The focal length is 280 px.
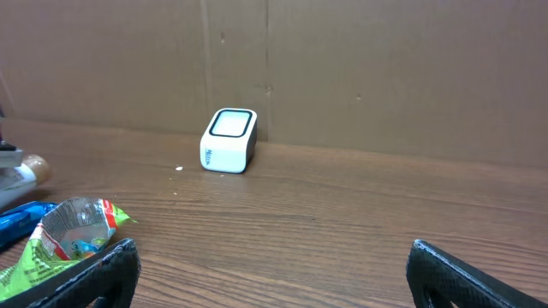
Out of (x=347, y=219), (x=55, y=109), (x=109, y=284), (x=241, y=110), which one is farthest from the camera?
(x=55, y=109)

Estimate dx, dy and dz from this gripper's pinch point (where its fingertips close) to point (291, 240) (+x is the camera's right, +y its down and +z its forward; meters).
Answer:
(0.026, 0.080, 0.267)

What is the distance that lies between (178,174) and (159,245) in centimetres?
18.3

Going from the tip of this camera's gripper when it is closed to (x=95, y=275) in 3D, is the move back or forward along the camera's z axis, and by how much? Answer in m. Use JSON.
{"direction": "back", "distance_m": 0.022}

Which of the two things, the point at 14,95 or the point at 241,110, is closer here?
the point at 241,110

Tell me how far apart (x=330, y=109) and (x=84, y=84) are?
2.091 feet

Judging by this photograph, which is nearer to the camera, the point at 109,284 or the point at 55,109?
the point at 109,284

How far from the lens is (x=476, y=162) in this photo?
0.565 m

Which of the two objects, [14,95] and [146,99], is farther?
[14,95]

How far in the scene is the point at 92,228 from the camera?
1.022 feet

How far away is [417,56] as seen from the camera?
0.519 metres

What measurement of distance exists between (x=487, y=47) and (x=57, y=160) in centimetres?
85.4

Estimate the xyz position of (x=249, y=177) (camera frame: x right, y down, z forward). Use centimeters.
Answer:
(-4.0, 4.5, 50.9)

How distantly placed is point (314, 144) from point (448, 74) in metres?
0.292

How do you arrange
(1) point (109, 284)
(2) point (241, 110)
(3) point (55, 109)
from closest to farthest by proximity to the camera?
(1) point (109, 284) < (2) point (241, 110) < (3) point (55, 109)

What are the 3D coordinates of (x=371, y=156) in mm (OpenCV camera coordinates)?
(212, 7, 589)

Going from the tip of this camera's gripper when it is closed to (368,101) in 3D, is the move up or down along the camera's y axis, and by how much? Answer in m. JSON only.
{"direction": "up", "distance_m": 0.141}

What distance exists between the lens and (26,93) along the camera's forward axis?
0.779 m

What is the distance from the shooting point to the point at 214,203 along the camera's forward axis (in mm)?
436

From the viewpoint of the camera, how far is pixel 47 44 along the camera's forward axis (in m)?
0.701

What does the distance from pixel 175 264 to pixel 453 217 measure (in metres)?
0.391

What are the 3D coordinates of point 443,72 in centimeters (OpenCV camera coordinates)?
(32.4, -15.2, 51.9)

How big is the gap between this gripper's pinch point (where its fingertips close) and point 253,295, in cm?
22.6

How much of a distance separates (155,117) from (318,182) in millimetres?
463

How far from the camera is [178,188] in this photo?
472 mm

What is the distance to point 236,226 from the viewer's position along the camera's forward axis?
1.267 ft

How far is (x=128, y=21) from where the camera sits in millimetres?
625
